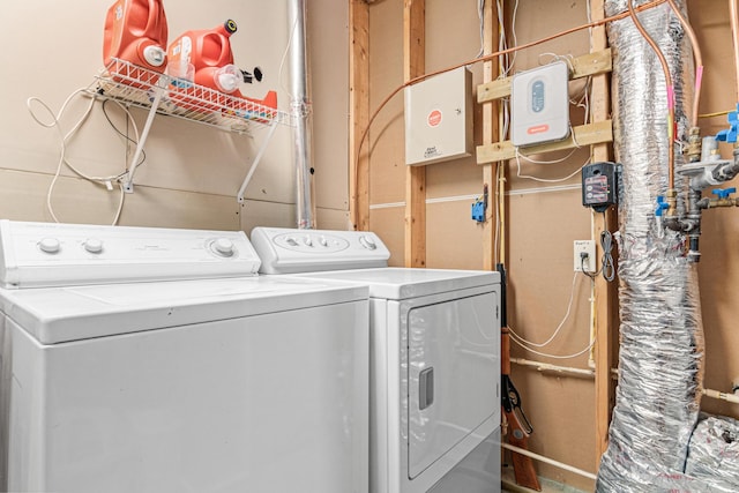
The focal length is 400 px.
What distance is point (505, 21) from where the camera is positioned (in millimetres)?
2043

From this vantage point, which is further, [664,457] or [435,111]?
[435,111]

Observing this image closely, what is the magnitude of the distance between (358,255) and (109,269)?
1.10m

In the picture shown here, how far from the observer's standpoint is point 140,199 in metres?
1.69

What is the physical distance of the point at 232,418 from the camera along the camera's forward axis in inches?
33.6

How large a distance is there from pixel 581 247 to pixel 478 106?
93 centimetres

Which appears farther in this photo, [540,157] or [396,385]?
[540,157]

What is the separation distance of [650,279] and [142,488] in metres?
1.61

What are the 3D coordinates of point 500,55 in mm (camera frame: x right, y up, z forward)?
(663, 964, 2016)

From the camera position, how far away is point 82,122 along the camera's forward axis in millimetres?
1549

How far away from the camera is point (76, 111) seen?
1.54 metres

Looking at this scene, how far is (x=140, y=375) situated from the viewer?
0.73 m

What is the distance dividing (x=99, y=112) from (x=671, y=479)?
2.46 metres

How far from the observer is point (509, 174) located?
6.66 ft

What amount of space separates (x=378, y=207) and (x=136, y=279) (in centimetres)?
159

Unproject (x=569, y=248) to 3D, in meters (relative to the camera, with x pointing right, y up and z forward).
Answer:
(0.91, -0.01, 1.82)

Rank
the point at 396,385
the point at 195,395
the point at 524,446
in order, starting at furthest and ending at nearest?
the point at 524,446 → the point at 396,385 → the point at 195,395

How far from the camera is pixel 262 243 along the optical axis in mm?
1709

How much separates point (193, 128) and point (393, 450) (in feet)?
5.31

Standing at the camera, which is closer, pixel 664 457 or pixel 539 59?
pixel 664 457

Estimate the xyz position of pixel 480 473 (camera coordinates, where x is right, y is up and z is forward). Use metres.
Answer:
(0.44, -0.91, 1.59)

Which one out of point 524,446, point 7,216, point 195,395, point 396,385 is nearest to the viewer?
point 195,395

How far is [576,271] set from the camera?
177cm
